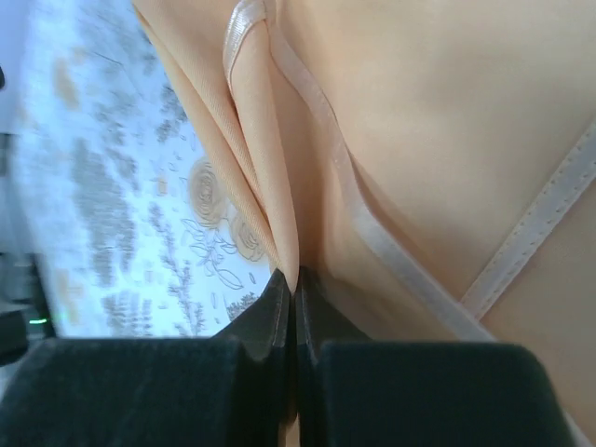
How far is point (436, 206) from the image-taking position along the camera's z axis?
107mm

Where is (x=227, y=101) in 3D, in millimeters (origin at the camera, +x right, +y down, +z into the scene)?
(-25, -45, 131)

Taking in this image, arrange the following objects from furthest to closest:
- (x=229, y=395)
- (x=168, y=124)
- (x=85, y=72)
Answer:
1. (x=85, y=72)
2. (x=168, y=124)
3. (x=229, y=395)

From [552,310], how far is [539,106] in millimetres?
52

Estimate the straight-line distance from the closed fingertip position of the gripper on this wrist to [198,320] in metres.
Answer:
0.10

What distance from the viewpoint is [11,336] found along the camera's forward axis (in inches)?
16.40

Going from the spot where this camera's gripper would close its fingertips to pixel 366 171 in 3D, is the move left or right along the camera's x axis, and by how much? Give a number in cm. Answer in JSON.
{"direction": "right", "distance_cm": 2.4}

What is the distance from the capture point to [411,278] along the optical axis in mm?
110

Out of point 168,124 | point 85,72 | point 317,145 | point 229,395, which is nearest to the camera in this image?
point 229,395

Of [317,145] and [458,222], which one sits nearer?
[458,222]

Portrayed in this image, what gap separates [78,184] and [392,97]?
327 mm

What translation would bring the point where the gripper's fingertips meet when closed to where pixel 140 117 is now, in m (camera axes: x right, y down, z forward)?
(-0.106, -0.094, 0.098)

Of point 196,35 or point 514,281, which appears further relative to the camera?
point 196,35

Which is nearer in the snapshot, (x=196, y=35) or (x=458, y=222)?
(x=458, y=222)

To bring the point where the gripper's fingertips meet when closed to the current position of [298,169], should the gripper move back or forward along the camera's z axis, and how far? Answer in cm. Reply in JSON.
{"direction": "back", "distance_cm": 1.9}

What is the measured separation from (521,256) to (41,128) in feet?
1.61

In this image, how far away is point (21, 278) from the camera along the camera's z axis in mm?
483

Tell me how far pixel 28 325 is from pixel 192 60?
1.476 feet

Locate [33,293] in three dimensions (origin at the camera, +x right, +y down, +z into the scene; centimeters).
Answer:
(-33.5, 8.4, 45.8)

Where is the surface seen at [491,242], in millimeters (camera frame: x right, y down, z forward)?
(52, 4, 99)

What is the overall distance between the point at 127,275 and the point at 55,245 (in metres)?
0.19

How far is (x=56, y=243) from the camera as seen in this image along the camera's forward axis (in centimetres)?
40.5

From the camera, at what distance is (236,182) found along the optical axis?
0.14 m

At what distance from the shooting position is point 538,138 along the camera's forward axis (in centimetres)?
9.1

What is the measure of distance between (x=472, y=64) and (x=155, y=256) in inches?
8.55

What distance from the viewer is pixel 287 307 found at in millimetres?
99

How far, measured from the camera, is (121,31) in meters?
0.26
